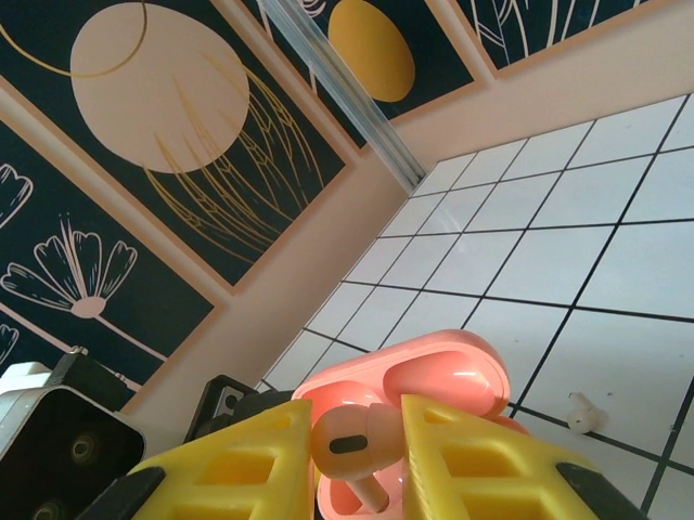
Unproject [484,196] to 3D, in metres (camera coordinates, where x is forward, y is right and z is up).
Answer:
(0.596, 0.192, 0.095)

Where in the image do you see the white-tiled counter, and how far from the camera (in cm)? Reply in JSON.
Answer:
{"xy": [607, 249], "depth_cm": 37.9}

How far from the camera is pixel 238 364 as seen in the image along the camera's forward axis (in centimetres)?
70.7

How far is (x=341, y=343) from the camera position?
1.872 feet

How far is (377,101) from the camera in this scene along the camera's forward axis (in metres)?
0.786

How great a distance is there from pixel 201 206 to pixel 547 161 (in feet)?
1.666

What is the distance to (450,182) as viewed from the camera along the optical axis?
702 mm

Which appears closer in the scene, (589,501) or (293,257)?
(589,501)

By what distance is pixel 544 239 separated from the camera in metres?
0.445

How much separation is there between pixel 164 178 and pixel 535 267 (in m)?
0.535

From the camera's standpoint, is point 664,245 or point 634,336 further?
point 664,245

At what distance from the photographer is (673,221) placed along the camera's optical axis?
35.3 centimetres

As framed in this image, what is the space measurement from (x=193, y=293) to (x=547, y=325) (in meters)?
0.516

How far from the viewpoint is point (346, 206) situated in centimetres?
80.4

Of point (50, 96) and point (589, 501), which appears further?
point (50, 96)

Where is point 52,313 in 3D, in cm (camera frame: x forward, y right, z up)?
(58.3, -40.4, -6.8)

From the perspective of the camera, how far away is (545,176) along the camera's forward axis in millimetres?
529

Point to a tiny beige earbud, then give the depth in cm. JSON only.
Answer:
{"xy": [583, 412], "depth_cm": 28.6}

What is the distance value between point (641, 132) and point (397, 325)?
344mm
